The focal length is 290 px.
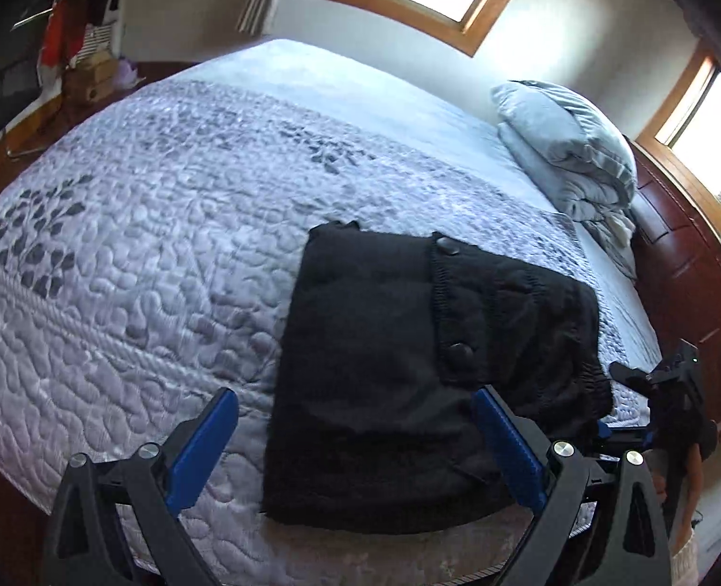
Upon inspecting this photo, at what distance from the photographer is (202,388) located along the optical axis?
0.180 meters

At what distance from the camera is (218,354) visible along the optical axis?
7.78 inches

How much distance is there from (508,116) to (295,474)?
1.470 metres

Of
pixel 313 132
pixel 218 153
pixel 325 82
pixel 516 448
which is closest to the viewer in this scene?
pixel 516 448

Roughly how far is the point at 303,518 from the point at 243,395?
97mm

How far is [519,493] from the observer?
0.222 feet

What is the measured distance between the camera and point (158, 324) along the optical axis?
18.7cm

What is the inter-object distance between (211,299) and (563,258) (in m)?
0.759

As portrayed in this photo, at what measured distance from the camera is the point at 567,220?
28.86 inches

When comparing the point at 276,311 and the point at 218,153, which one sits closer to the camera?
the point at 276,311

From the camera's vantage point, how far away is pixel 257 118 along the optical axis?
0.436m

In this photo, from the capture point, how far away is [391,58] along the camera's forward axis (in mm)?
1450

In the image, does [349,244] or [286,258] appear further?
[286,258]

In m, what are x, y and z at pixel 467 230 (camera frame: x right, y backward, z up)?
(0.183, -0.468, 0.108)

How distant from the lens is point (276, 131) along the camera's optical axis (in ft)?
1.396

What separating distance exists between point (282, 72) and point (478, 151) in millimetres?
701

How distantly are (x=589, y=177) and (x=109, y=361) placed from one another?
1.400 meters

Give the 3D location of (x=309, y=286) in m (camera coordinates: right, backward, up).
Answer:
(-0.036, -0.203, 0.004)

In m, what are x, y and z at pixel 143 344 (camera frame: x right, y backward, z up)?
(-0.163, -0.174, -0.038)

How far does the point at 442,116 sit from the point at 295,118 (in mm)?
767

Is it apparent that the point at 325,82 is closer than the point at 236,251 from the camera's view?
No

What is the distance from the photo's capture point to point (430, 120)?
87.8 centimetres

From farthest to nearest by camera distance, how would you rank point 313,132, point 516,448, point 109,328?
point 313,132 > point 109,328 > point 516,448
